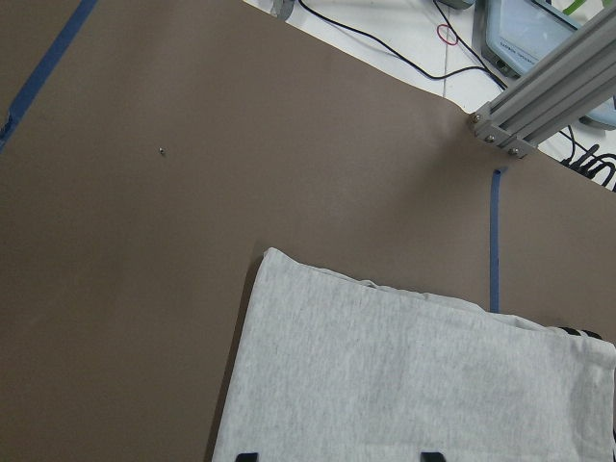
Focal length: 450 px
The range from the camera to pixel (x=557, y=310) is 17 in.
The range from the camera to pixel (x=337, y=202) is 15 in.
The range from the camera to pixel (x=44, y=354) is 10 in.
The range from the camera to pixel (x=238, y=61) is 15 in.
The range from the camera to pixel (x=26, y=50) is 12 in.
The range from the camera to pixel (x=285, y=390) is 12 in.
